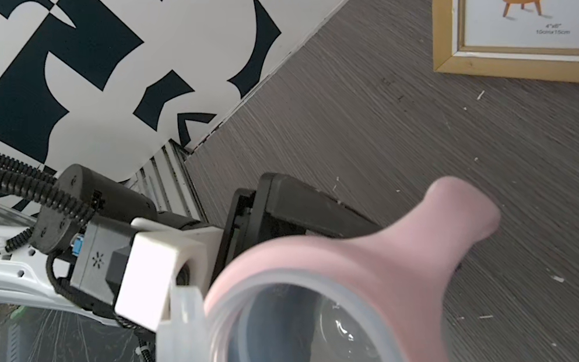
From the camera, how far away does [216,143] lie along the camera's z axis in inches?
24.94

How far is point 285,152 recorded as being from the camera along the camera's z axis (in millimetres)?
556

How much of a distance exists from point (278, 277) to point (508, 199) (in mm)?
358

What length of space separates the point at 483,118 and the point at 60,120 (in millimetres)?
562

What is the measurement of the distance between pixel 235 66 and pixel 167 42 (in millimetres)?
132

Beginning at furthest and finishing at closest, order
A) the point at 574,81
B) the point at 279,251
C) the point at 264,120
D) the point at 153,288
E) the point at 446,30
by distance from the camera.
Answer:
1. the point at 264,120
2. the point at 446,30
3. the point at 574,81
4. the point at 153,288
5. the point at 279,251

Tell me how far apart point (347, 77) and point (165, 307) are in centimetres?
46.6

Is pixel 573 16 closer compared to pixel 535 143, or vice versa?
pixel 573 16

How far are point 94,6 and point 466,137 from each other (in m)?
0.47

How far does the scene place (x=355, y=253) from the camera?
0.370 feet

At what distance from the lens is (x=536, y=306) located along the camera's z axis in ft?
1.22

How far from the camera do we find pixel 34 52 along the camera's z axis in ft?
1.57

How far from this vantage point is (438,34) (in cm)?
45.9

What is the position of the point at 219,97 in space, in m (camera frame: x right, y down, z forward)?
(-0.130, -0.140, 0.691)

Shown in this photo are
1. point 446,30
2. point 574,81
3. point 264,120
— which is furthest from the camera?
point 264,120

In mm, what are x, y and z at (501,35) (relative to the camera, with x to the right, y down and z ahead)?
(190, -129, 432)

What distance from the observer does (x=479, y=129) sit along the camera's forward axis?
448mm

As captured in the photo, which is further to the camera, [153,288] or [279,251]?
[153,288]

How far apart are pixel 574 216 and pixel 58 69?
1.962ft

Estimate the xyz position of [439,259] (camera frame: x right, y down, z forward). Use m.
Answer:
(0.039, 0.020, 0.124)

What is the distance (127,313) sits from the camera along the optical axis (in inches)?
5.47

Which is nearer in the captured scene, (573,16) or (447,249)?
(447,249)

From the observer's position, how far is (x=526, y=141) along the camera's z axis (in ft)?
1.39
